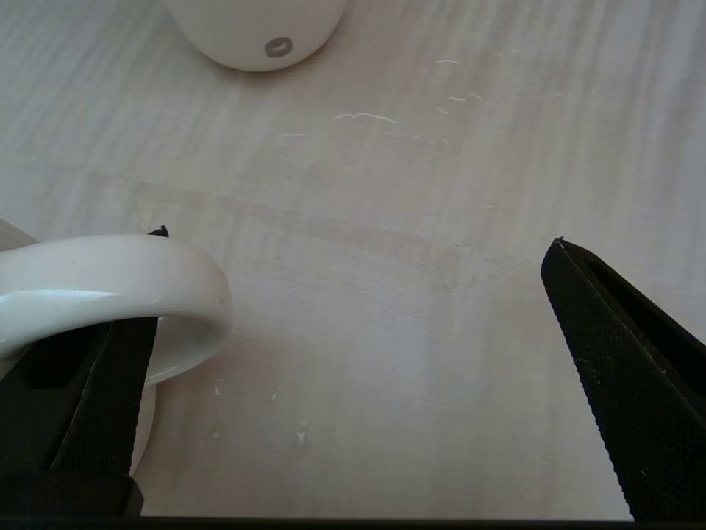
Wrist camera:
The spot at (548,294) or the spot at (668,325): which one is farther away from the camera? Out of the spot at (548,294) and the spot at (668,325), the one further from the camera is the spot at (548,294).
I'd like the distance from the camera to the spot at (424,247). The scene depth at the spot at (424,247) is 160 millimetres.
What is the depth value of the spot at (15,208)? The spot at (15,208) has a depth from the camera of 166 millimetres.
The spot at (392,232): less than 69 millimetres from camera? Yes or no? no
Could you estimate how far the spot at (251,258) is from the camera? The camera is separated from the spot at (251,258) by 160 millimetres.
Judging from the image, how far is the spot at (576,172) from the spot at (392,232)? A string stretched from the spot at (576,172) to the spot at (392,232) would measure 68 millimetres.
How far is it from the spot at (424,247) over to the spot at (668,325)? Taking depth into account, the spot at (424,247) and the spot at (668,325) are 83 millimetres apart.
